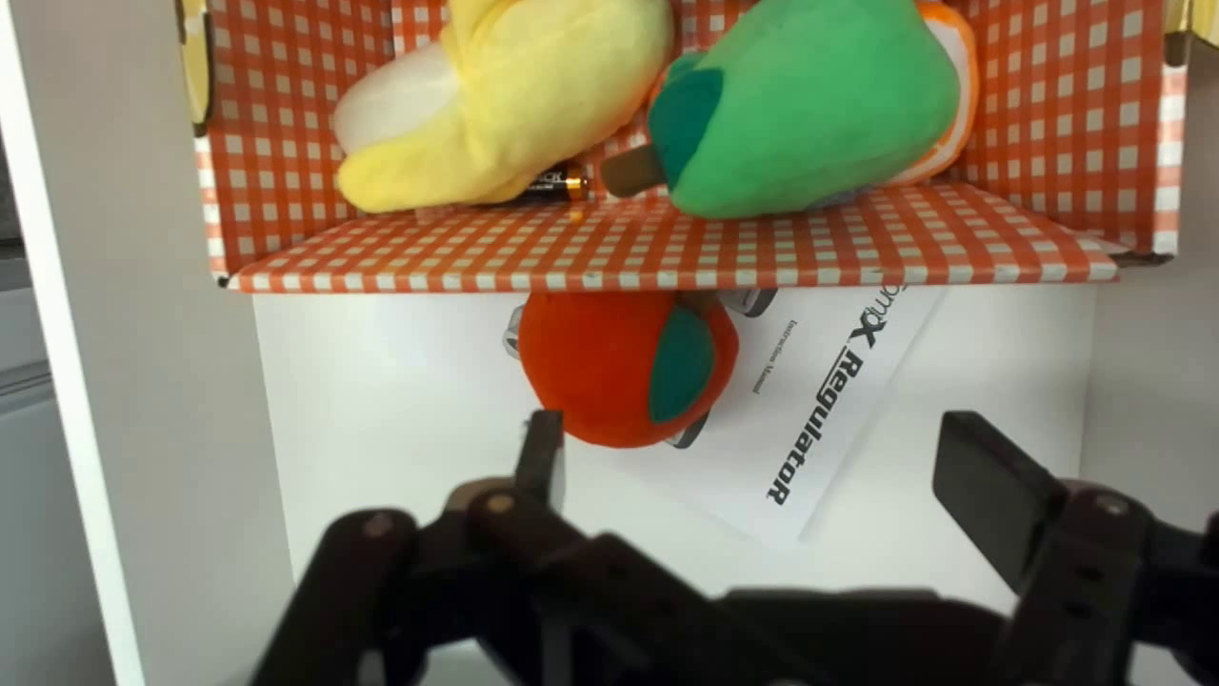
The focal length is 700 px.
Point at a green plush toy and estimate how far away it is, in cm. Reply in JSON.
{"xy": [820, 106], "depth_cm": 17.0}
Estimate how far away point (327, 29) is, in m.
0.249
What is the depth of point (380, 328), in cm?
33.0
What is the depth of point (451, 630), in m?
0.115
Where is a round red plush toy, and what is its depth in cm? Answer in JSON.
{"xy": [610, 372], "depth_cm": 23.0}
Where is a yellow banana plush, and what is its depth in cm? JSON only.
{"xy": [551, 86], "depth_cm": 22.7}
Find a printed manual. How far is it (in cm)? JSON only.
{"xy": [820, 418], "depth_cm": 29.5}
